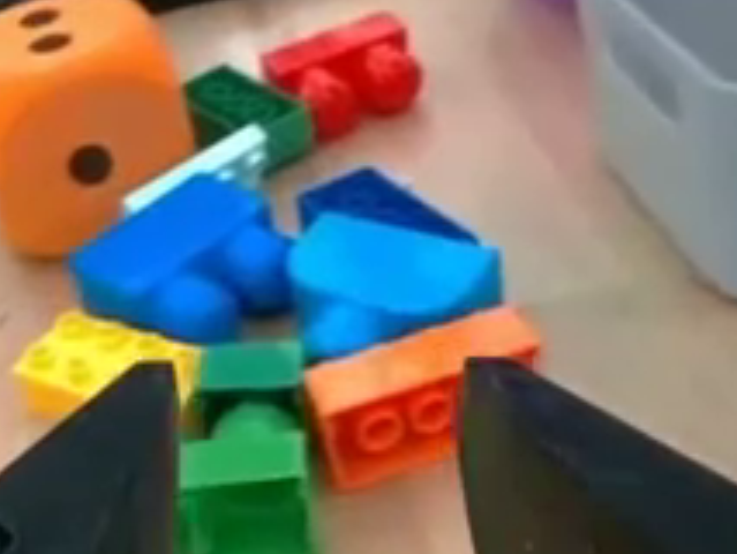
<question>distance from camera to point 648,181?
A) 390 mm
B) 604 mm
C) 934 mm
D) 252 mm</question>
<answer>A</answer>
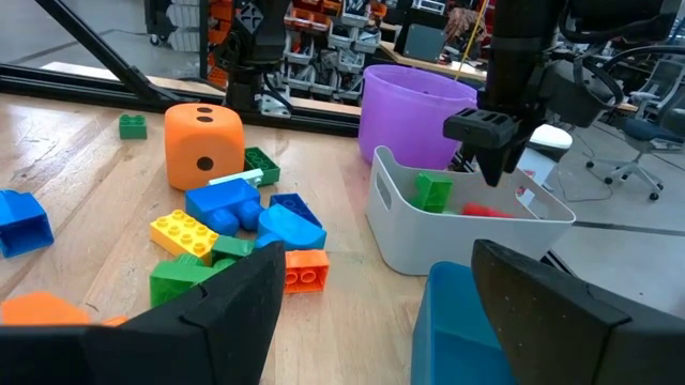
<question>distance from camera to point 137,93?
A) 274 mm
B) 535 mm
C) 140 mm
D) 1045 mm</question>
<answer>B</answer>
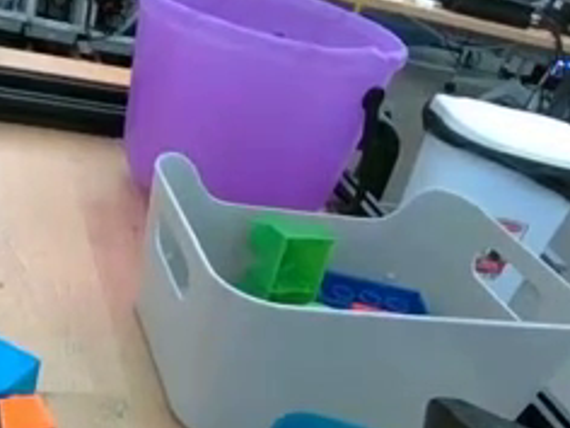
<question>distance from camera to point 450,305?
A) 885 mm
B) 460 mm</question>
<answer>B</answer>
